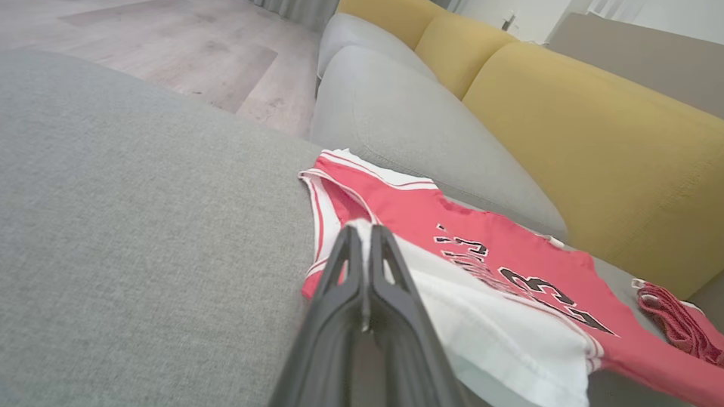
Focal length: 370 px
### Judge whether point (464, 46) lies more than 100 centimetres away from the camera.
yes

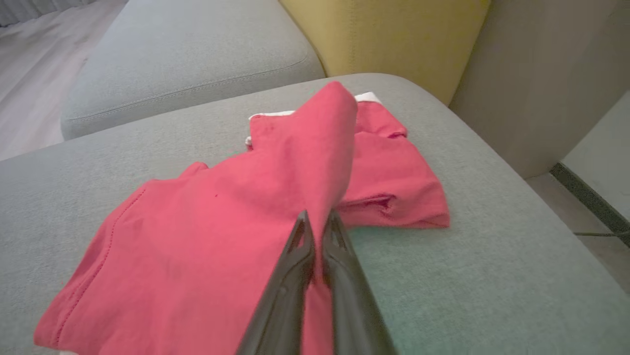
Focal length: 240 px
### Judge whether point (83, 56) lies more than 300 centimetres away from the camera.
no

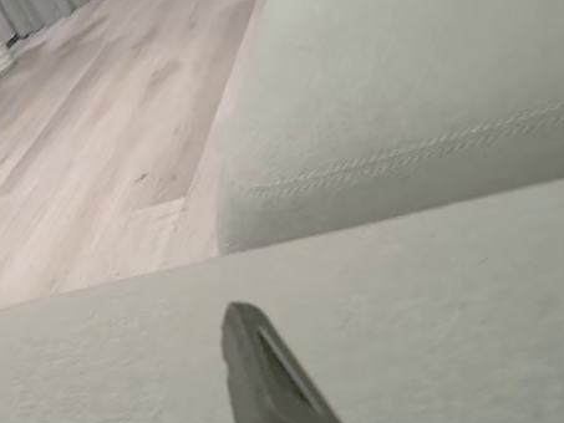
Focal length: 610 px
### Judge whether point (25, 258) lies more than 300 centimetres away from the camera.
no

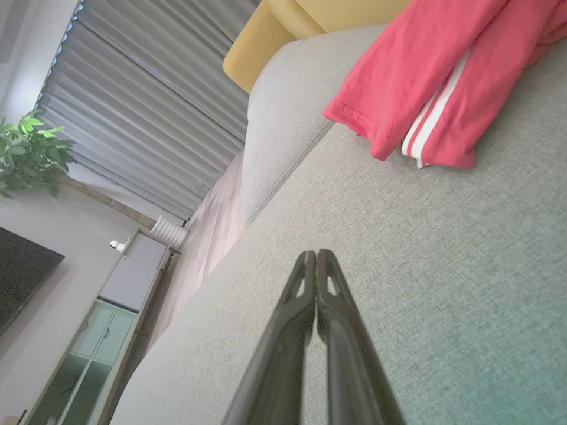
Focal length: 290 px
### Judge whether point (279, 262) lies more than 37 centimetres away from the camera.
no

